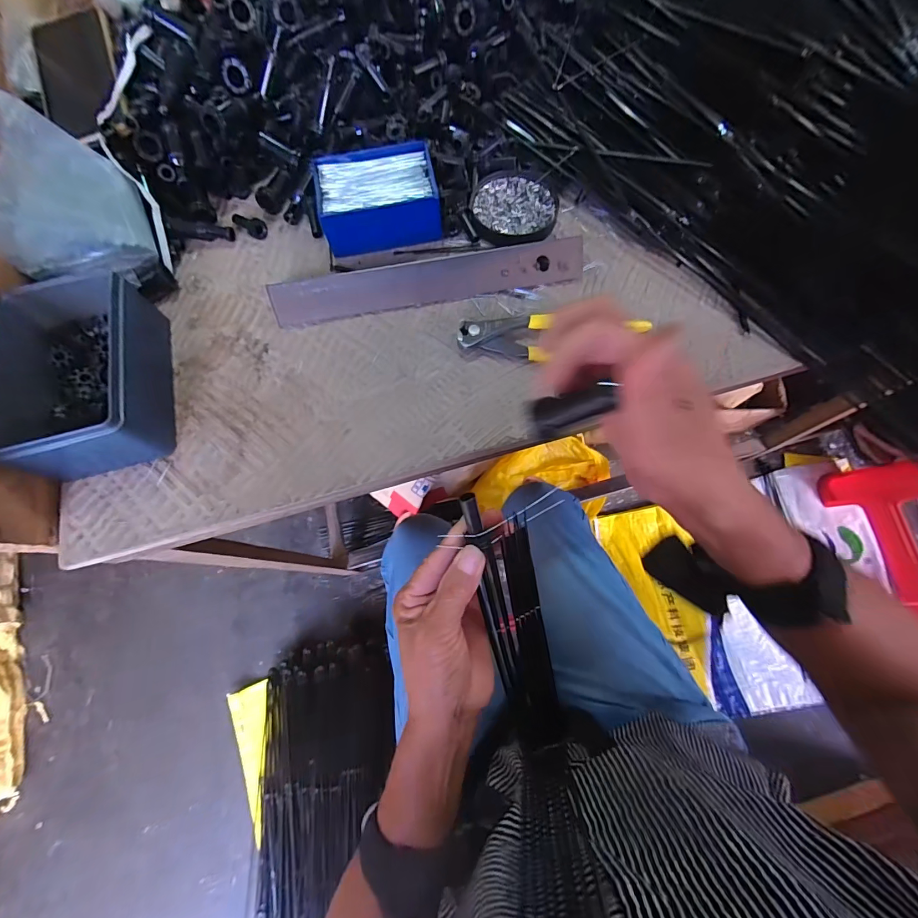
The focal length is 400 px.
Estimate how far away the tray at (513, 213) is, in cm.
40.4
